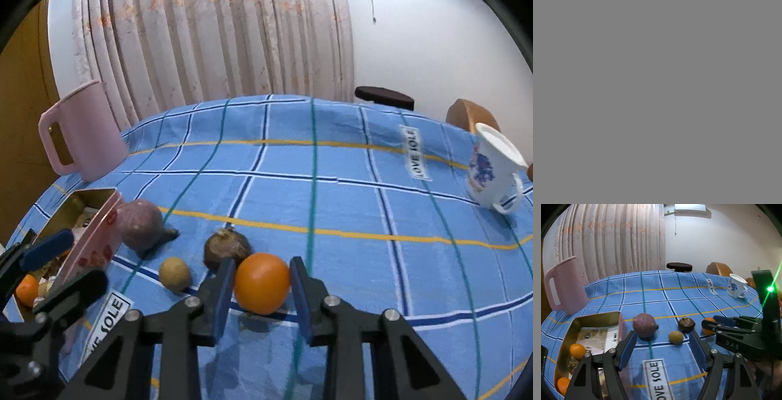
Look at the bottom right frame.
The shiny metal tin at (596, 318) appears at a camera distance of 18 centimetres.
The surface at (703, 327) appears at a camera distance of 17 centimetres.
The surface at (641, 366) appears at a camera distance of 14 centimetres.
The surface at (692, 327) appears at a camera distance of 20 centimetres.
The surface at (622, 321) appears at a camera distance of 18 centimetres.
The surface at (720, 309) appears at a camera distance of 27 centimetres.
